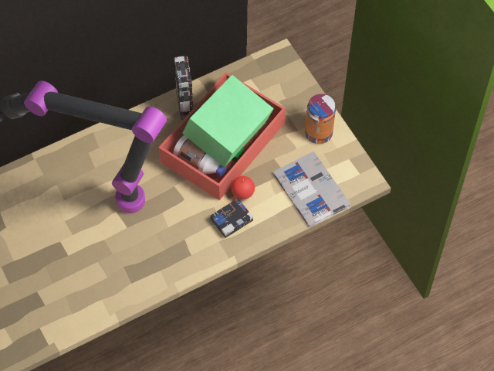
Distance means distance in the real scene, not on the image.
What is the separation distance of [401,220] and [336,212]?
0.820m

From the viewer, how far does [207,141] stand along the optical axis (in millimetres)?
3460

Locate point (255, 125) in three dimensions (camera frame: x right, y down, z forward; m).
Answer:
(0.023, -0.157, 3.482)

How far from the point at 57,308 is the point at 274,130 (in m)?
0.757

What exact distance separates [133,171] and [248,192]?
0.336 m

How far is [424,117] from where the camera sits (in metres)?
3.753

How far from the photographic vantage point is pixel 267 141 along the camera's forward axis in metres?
3.595

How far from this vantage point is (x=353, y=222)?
14.925ft

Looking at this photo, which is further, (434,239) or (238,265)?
(434,239)

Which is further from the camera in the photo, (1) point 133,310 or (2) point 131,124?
(1) point 133,310

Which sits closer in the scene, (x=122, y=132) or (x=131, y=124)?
(x=131, y=124)

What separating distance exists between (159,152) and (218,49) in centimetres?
69.4

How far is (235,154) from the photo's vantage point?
351.1cm

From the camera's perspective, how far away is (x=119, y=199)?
136.94 inches

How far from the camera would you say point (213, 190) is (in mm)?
3496

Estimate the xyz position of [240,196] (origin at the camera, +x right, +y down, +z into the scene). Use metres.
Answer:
(-0.017, 0.029, 3.487)

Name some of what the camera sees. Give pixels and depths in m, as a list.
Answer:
- box (228,120): 3.465 m

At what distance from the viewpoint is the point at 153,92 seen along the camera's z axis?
4.130 metres
